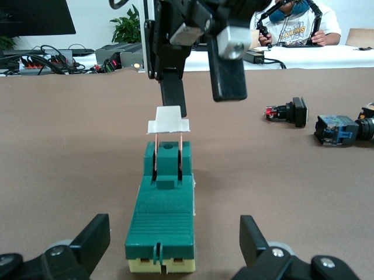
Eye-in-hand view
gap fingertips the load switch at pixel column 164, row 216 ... 1.4cm.
